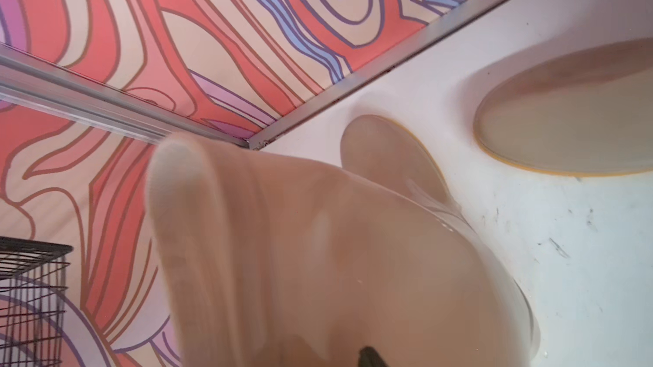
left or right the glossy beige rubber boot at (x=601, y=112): Right
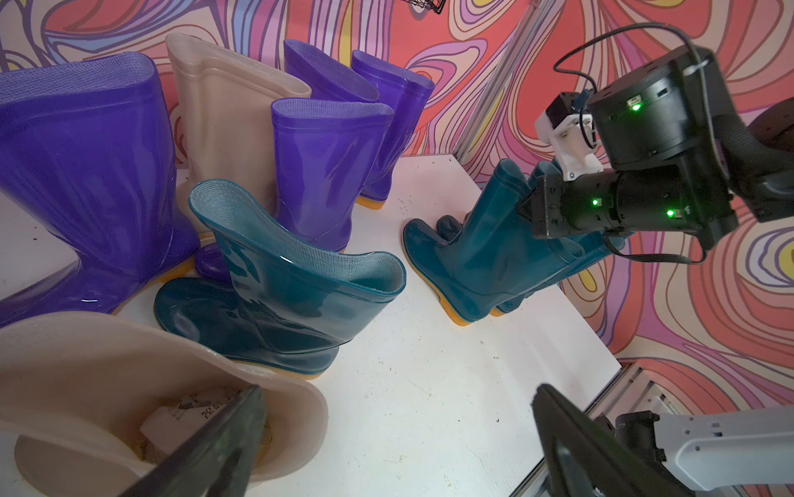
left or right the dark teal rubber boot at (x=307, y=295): Left
